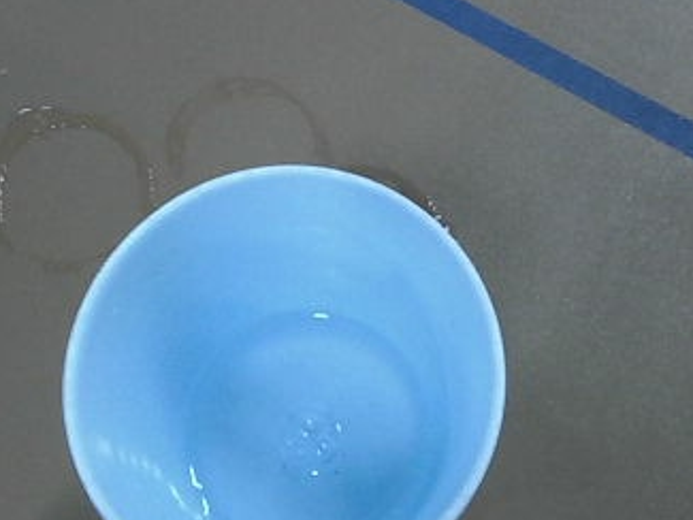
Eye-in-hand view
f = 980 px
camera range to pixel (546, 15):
29.0 cm
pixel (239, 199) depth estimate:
19.0 cm
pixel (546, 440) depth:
25.0 cm
